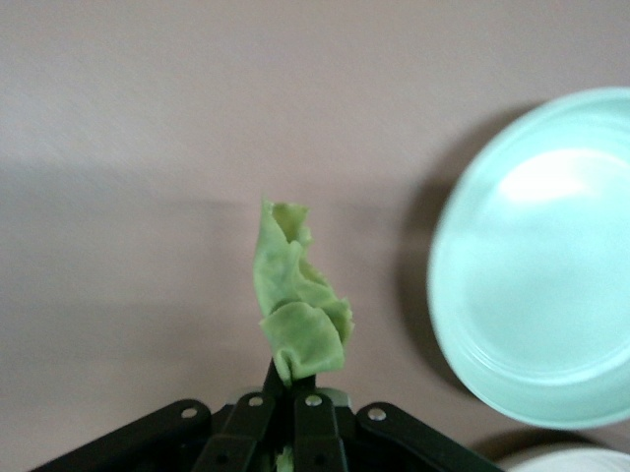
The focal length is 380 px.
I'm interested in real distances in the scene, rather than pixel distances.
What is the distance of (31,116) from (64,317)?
4.29 inches

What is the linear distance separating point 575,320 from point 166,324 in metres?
0.249

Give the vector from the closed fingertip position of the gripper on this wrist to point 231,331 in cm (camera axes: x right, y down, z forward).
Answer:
(-4.1, -0.8, 6.1)

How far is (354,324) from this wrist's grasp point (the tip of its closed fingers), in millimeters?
77

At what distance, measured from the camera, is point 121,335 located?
0.219 meters

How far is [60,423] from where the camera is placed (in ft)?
0.736

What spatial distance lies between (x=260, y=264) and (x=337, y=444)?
6.6cm

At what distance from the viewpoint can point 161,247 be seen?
21.3cm

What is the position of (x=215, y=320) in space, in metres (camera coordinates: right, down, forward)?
(-0.060, 0.047, 0.223)

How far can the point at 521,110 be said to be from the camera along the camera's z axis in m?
0.219

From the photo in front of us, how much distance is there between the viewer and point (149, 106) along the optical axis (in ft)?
0.654

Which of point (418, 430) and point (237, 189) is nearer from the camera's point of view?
point (418, 430)

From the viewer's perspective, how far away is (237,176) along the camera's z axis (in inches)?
8.27

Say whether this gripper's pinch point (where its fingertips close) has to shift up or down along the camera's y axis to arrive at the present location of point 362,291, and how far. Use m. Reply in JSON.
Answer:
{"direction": "up", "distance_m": 0.031}

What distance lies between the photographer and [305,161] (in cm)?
21.2

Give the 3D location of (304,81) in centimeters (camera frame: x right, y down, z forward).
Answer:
(-0.7, -8.6, 20.5)

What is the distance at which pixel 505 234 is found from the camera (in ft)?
0.728

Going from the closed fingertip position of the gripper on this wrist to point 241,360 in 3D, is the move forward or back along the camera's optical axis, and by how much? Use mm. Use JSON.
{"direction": "forward", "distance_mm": 65}

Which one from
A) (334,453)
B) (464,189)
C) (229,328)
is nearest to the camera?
(334,453)

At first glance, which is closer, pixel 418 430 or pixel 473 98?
pixel 418 430

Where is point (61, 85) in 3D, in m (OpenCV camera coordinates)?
(-0.131, -0.079, 0.193)

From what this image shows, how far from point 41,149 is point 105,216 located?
4.6 centimetres

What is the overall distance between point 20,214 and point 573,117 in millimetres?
302

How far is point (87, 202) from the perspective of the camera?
204 mm

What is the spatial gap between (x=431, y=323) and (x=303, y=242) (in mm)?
132

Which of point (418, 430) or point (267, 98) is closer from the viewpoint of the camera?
point (418, 430)

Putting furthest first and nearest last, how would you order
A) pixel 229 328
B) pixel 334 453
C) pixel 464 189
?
pixel 229 328, pixel 464 189, pixel 334 453
